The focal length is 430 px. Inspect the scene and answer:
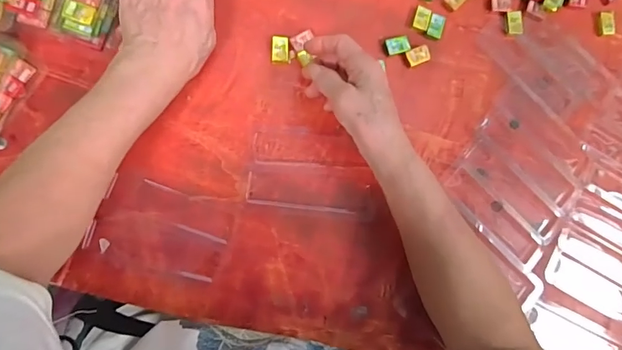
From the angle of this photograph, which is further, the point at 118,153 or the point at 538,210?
the point at 538,210

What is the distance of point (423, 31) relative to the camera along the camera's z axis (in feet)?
1.547

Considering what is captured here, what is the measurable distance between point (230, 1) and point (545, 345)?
52.1cm

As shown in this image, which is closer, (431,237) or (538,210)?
(431,237)

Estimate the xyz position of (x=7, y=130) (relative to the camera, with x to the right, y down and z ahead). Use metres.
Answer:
(-0.281, -0.041, 0.401)

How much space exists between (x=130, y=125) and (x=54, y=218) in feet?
0.300

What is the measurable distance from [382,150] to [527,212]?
217 mm

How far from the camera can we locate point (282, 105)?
1.463ft

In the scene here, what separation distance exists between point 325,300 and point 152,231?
183 millimetres

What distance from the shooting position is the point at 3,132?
40.0 cm

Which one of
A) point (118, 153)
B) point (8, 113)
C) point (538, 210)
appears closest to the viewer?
point (118, 153)

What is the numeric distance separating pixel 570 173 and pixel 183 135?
1.385 ft

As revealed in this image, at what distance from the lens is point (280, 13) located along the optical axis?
1.477 ft

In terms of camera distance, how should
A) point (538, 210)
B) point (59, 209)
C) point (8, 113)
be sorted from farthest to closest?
1. point (538, 210)
2. point (8, 113)
3. point (59, 209)

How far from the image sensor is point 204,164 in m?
0.426

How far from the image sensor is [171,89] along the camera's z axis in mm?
383

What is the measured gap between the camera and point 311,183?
44.4cm

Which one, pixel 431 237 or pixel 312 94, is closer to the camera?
pixel 431 237

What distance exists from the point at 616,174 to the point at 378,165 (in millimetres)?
313

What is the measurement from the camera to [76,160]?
1.081 feet

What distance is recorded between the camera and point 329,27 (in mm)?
456

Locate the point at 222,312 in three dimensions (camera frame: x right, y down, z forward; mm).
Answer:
(-86, 133, 420)

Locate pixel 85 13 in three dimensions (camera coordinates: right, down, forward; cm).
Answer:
(-20.2, -14.4, 38.7)
